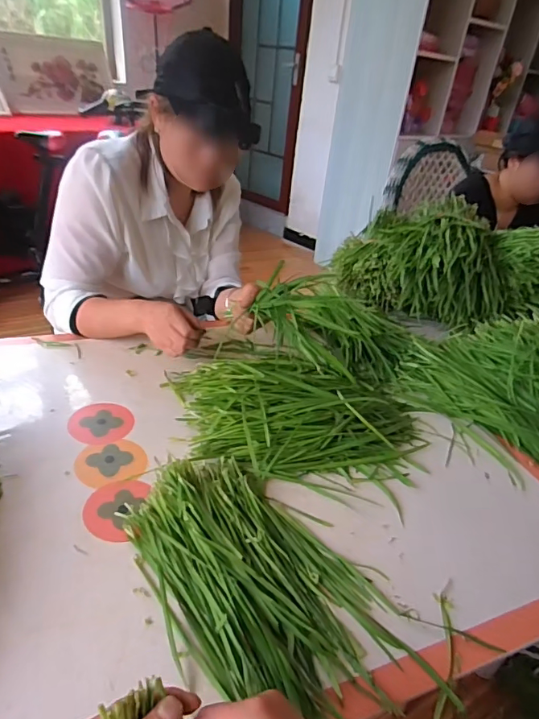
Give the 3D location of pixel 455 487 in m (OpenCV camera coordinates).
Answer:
(0.267, 0.189, 0.652)

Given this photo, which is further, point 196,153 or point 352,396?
point 196,153

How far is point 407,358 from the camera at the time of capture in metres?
0.86

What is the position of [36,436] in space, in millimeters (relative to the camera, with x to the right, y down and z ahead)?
(-336, 116, 654)

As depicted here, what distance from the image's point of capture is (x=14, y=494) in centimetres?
55.6

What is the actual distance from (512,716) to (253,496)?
98.6cm

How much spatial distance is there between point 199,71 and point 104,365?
509 millimetres

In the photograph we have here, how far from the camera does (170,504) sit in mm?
536

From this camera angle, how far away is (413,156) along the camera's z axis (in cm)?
176.9

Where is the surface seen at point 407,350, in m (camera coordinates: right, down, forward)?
(0.253, -0.007, 0.874)

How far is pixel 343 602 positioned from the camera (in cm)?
47.3

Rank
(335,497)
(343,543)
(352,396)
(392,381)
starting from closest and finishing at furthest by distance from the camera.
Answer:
(343,543)
(335,497)
(352,396)
(392,381)

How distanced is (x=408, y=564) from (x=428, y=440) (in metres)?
0.24

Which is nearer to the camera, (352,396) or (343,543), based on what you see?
(343,543)

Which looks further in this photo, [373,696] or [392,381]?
[392,381]

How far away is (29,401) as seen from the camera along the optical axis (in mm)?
719

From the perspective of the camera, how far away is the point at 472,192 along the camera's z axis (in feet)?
5.49

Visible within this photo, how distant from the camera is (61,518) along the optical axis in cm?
53.2

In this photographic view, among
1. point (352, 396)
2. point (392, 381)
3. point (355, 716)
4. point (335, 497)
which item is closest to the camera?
point (355, 716)

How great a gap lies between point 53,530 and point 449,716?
3.414ft

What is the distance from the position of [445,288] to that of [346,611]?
72.3 centimetres

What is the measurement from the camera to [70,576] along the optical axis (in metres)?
0.47

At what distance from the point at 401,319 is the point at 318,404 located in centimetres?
49.6
